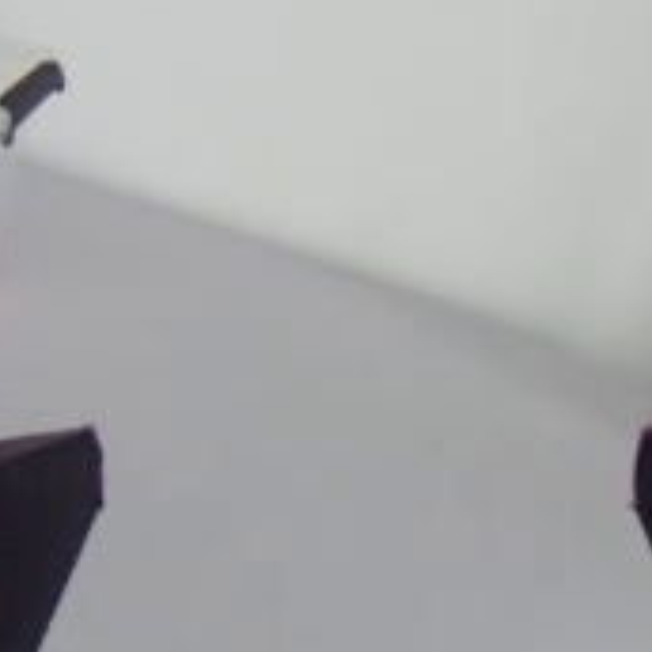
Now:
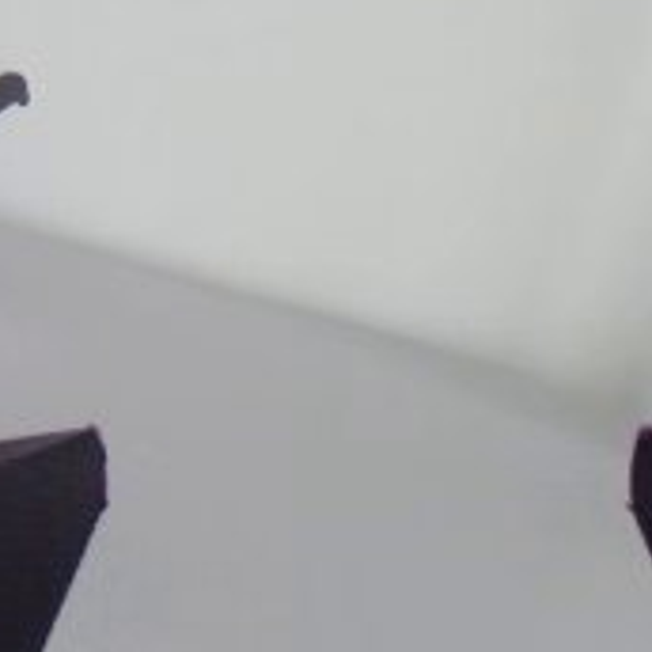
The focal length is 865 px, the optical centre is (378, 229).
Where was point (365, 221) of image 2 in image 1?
[414, 188]
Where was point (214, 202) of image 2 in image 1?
[263, 161]
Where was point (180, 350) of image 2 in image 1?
[217, 321]
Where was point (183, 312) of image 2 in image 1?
[225, 277]
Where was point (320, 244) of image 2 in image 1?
[368, 208]
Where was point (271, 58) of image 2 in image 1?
[325, 21]
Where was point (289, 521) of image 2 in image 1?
[303, 518]
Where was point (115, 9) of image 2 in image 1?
out of view
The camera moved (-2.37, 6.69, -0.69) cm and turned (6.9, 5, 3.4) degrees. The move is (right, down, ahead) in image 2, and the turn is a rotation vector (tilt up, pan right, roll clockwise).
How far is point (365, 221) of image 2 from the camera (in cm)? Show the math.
Match in image 1: (414, 188)
Lens distortion: small
Without the rotation = (414, 188) rotated by (-6.9, -5, -3.4) degrees = (339, 292)
Shift in y = 292 - 221 = 71 px
Pixels from centre = 292 - 229 = 63 px
Depth = (focal length * move down - pixels from centre * move ahead) / shift = (865 * 6.69 - 63 * (-0.69)) / 71 = (5786.85 - (-43.47)) / 71 = 5830.32 / 71 = 82.1 cm
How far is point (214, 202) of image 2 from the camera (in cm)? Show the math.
Match in image 1: (263, 161)
Lens distortion: small
Without the rotation = (263, 161) rotated by (-6.9, -5, -3.4) degrees = (185, 274)
Shift in y = 274 - 202 = 72 px
Pixels from centre = 274 - 229 = 45 px
Depth = (focal length * move down - pixels from centre * move ahead) / shift = (865 * 6.69 - 45 * (-0.69)) / 72 = (5786.85 - (-31.05)) / 72 = 5817.9 / 72 = 80.8 cm
